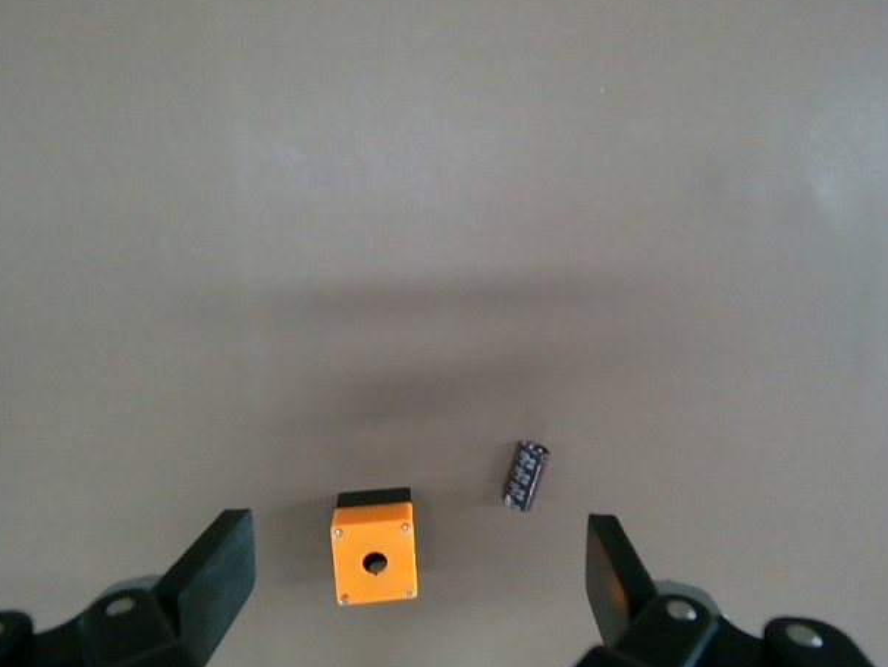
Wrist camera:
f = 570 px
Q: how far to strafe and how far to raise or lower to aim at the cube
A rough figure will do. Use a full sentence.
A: To point right at the cube, I need to shift 6 cm to the left and 18 cm down.
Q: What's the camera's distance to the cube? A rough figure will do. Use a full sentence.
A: The cube lies at roughly 50 cm from the camera.
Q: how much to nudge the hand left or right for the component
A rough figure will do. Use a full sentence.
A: Measured sideways from the fingers, the position of the component is 7 cm to the right.
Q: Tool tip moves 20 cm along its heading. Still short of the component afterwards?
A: yes
